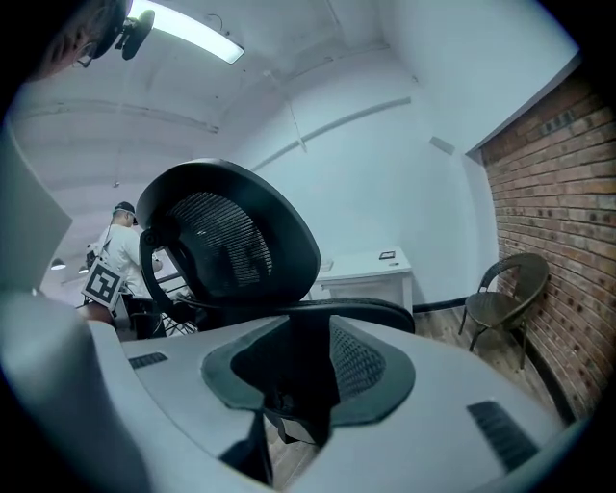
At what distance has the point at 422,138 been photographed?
0.98 metres

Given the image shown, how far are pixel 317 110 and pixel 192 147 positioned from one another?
119.19 inches

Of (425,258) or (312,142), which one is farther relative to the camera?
(312,142)

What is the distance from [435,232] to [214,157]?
3525mm

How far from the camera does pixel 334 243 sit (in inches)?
61.74

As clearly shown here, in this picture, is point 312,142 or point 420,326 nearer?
point 420,326

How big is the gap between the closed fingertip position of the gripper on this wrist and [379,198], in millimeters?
1441

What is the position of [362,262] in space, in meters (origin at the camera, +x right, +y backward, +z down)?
(0.411, -1.088, 0.139)

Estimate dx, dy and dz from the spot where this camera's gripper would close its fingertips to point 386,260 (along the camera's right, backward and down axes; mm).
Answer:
(560, -866, 62)

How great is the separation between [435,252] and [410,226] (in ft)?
1.17

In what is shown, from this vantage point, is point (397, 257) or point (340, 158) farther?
point (340, 158)

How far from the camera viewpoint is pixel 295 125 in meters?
1.45

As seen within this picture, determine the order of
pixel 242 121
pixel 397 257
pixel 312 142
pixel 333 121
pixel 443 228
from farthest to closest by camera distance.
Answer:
pixel 242 121, pixel 312 142, pixel 333 121, pixel 443 228, pixel 397 257

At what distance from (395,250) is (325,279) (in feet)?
2.13

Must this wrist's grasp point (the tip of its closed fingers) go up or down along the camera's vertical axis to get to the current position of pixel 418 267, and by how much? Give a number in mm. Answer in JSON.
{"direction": "down", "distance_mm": 169}

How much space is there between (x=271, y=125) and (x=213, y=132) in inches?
57.13

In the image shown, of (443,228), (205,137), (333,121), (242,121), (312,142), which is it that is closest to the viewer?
(443,228)

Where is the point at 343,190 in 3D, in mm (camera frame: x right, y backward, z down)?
(344, -1419, -557)

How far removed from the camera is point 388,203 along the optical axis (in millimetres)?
1255

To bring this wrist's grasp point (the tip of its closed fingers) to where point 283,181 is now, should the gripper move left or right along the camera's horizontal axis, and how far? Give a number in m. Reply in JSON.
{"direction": "left", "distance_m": 0.317}

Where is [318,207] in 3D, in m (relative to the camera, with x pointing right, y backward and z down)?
(0.095, -1.575, -0.409)

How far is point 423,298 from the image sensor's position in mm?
1232

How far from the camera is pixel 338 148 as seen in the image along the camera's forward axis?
1351mm

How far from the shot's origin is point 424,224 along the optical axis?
1.13m

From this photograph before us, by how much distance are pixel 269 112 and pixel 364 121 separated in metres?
1.32

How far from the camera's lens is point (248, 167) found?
6.145 feet

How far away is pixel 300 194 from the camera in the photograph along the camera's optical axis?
5.371 ft
